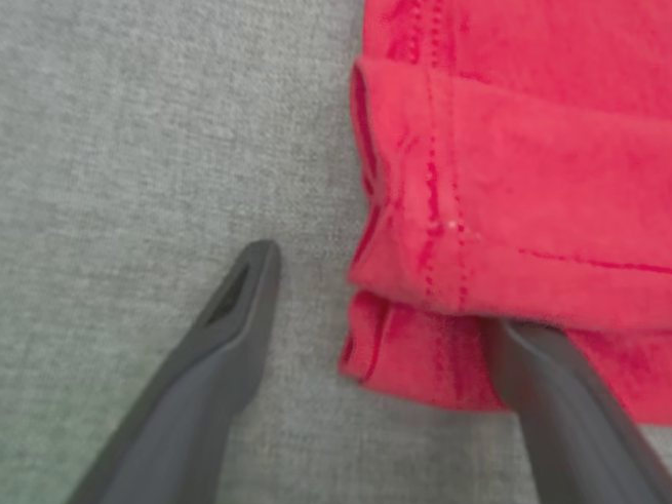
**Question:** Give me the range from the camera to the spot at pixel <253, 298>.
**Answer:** The camera is 8.4 centimeters from the spot at pixel <253, 298>.

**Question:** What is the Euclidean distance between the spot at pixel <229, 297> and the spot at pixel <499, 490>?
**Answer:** I'd say 5.9 centimeters.

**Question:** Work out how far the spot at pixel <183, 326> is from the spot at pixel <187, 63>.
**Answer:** That's roughly 5.2 centimeters.

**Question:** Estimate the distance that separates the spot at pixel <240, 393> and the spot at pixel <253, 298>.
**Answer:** Best guess: 1.5 centimeters.

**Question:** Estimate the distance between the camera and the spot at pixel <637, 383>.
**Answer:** That's 9.3 centimeters.

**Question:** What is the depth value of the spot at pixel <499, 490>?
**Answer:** 8.9 centimeters, roughly.

